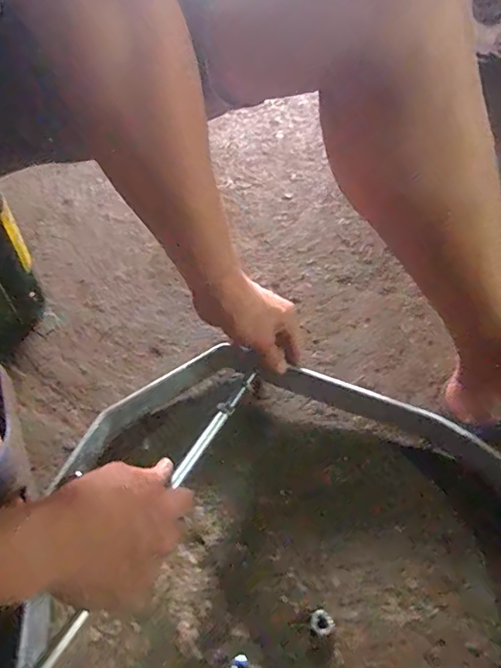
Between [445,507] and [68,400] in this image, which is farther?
[68,400]

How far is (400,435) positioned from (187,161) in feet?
1.247

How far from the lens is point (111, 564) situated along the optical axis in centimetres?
33.6

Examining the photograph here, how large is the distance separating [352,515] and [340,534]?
0.025 m

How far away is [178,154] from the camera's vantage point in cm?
35.3

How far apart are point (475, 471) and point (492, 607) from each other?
4.97 inches

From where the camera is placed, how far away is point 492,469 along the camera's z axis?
0.490m

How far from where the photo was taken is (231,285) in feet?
1.428

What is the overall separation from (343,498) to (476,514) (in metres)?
0.135

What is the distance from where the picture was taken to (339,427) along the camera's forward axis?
0.555 meters

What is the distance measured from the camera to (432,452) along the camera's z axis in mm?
520

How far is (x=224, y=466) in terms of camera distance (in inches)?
20.07

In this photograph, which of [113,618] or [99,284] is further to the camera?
[99,284]

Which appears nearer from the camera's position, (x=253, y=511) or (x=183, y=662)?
(x=183, y=662)

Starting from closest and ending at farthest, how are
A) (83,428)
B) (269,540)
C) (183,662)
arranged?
(183,662)
(269,540)
(83,428)

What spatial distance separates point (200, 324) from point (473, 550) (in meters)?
0.409

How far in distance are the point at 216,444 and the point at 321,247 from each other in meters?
0.377

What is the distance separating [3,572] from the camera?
0.312 metres

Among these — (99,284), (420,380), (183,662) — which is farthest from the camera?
(99,284)

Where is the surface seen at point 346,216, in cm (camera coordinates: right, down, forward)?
(16.2, -19.9, 78.4)

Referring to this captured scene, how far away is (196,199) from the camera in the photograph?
0.376m

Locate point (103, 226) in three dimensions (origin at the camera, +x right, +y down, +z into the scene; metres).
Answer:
(-0.236, -0.172, 0.746)

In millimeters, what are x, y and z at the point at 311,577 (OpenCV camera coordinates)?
(60, 237, 453)
